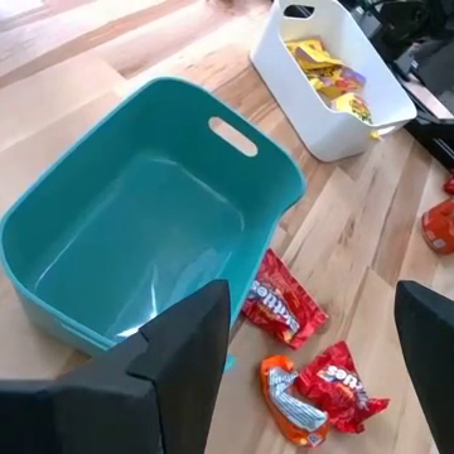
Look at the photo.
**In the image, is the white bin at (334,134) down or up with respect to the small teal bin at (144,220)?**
up

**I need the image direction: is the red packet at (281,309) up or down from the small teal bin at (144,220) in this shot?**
down

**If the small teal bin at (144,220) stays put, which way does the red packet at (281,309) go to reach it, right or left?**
left

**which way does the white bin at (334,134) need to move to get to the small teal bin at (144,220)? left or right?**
left

